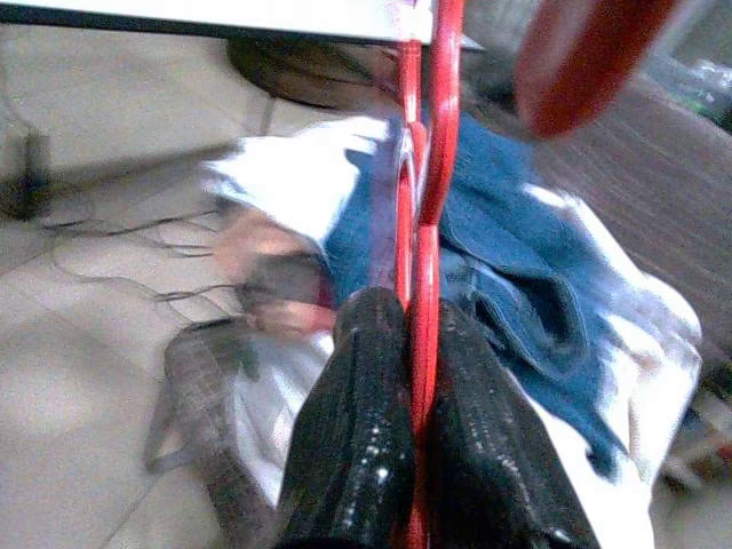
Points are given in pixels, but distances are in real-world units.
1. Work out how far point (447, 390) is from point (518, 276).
27.3 cm
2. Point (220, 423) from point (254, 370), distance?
Just about 15.9 cm.
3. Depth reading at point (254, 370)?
I'd say 39.1 cm.
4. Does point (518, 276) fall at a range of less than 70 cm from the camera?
Yep
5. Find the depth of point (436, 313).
The camera is 7.3 cm from point (436, 313).
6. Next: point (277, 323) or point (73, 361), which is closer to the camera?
That's point (277, 323).
